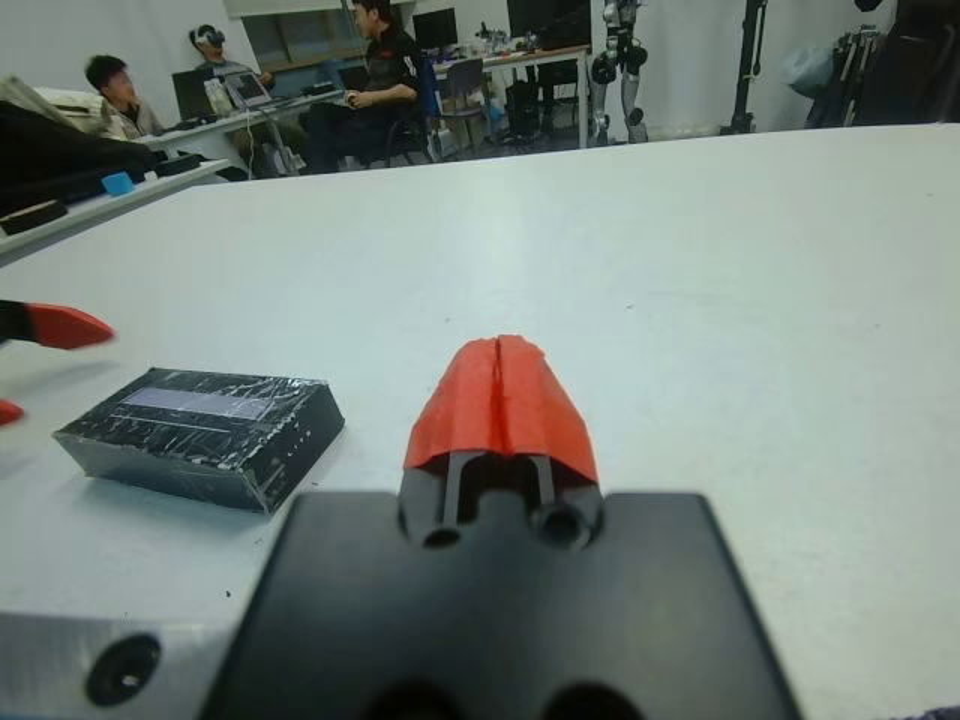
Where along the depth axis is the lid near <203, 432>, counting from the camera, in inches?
7.2
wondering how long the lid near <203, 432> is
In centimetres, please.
12.2
